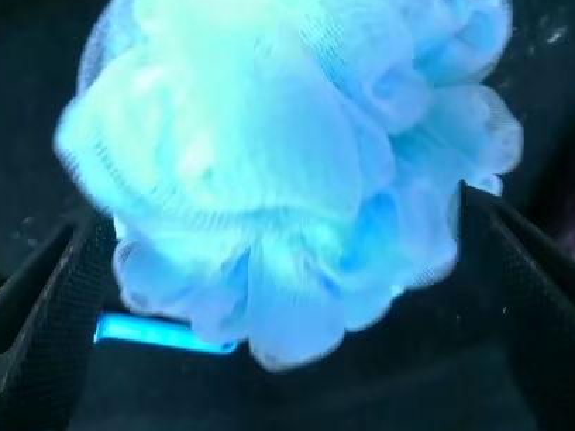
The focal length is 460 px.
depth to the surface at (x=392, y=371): 269 mm
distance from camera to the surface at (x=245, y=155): 87 mm
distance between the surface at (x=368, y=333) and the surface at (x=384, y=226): 154 mm
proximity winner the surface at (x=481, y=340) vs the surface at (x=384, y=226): the surface at (x=384, y=226)
